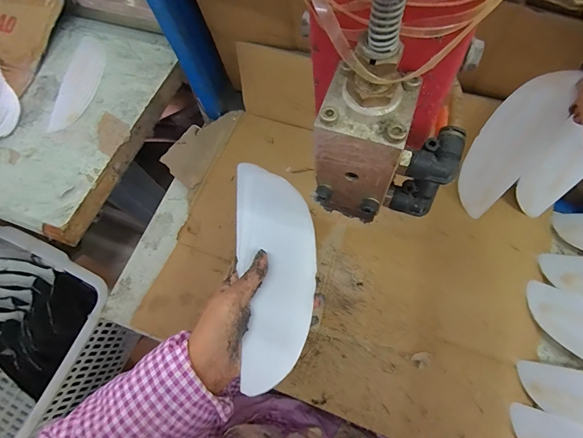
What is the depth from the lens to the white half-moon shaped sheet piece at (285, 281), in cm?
34.9
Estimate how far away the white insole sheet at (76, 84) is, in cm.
59.3
